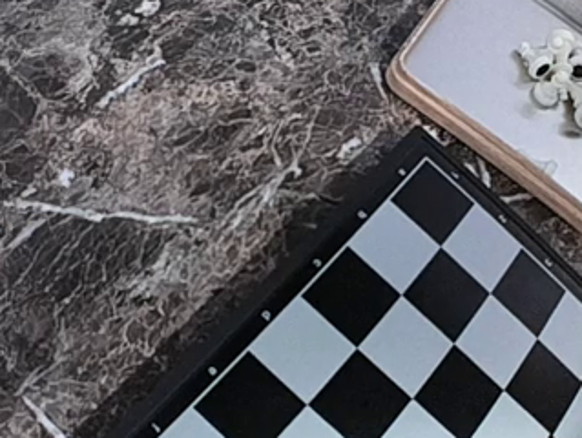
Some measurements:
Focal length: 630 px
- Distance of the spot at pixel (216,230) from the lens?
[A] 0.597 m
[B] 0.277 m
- [B] 0.277 m
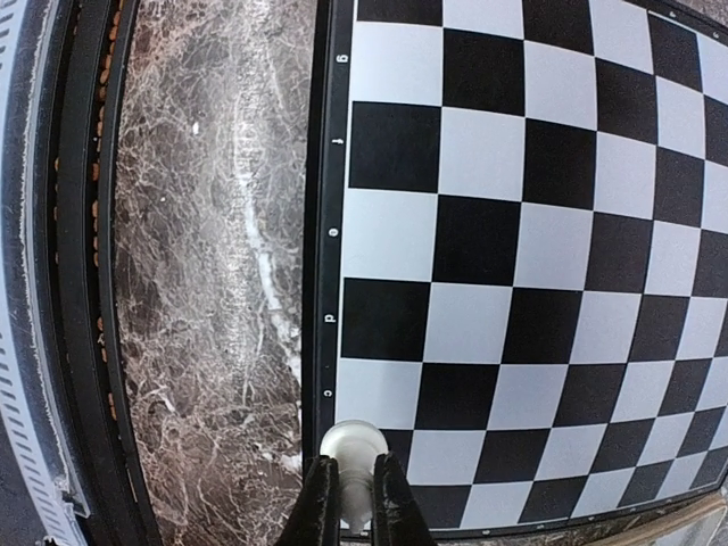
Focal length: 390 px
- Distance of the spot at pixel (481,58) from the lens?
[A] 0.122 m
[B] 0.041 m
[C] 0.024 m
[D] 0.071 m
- [A] 0.122 m
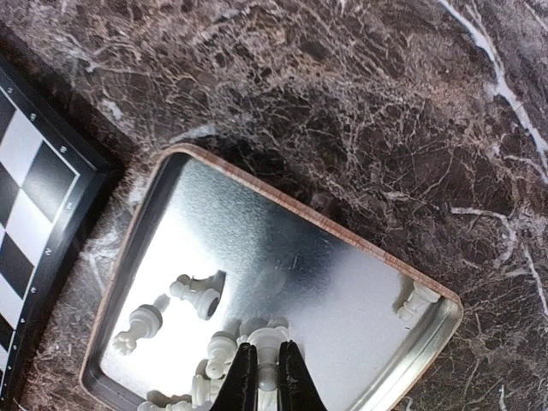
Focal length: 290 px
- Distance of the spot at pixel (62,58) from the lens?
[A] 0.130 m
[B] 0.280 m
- [A] 0.130 m
